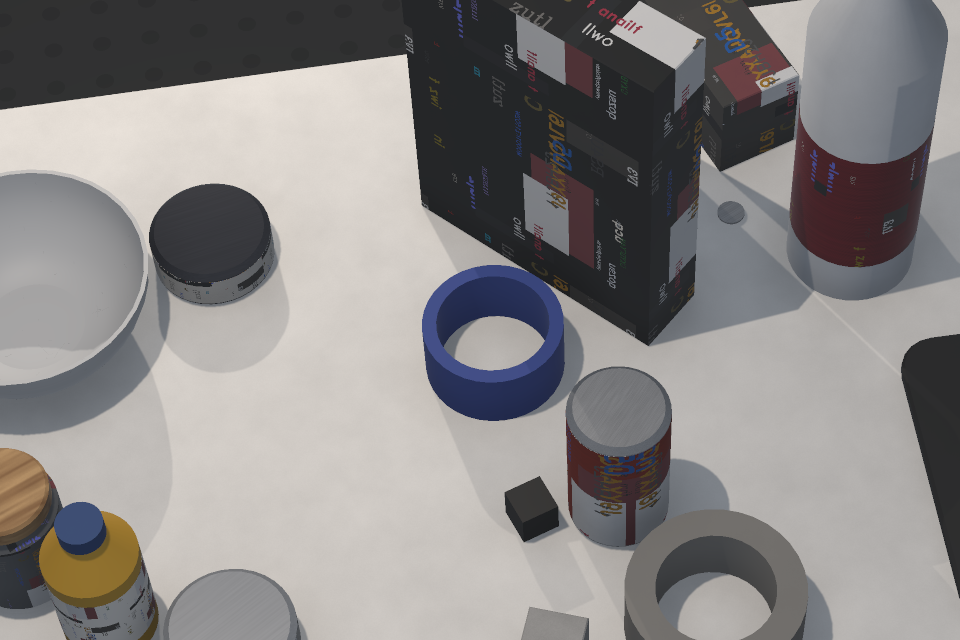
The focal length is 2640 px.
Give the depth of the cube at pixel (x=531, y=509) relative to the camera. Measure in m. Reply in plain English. The range from the camera to the cube at pixel (x=531, y=509) is 1.71m.
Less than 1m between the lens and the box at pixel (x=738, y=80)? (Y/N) N
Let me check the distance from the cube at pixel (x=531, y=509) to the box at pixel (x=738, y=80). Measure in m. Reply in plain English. The segment joining the cube at pixel (x=531, y=509) and the box at pixel (x=738, y=80) has a length of 0.35m.
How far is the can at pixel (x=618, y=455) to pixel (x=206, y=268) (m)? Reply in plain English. The Euclidean distance from the can at pixel (x=618, y=455) to pixel (x=206, y=268) measures 0.36m.
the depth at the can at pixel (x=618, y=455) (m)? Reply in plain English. The z-distance from the camera to the can at pixel (x=618, y=455) is 1.62m.
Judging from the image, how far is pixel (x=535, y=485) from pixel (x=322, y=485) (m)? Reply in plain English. The direct distance between pixel (x=535, y=485) and pixel (x=322, y=485) works out to 0.15m.
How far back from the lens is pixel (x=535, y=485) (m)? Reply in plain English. In this image, the depth of pixel (x=535, y=485) is roughly 1.72m.
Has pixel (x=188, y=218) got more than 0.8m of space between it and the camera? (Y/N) Y
